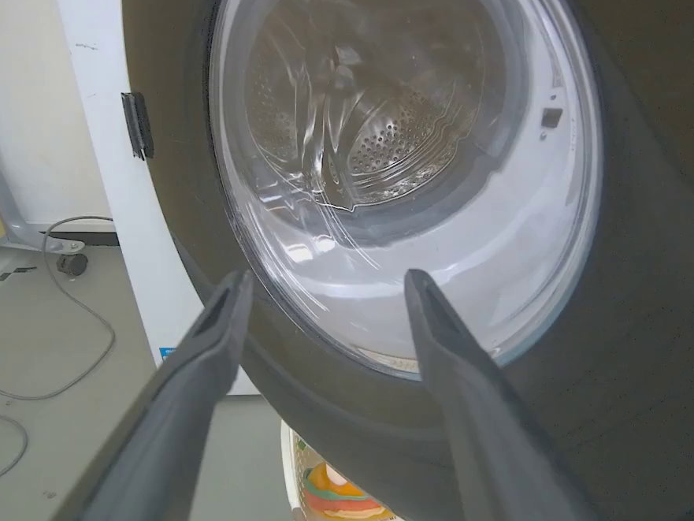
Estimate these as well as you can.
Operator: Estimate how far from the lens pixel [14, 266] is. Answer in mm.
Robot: around 942 mm
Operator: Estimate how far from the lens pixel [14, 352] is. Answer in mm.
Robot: around 715 mm
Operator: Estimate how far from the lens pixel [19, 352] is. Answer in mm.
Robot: around 716 mm
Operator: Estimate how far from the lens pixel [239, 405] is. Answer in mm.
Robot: around 642 mm
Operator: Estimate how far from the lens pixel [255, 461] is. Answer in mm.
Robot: around 566 mm
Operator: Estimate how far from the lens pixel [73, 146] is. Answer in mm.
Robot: around 888 mm
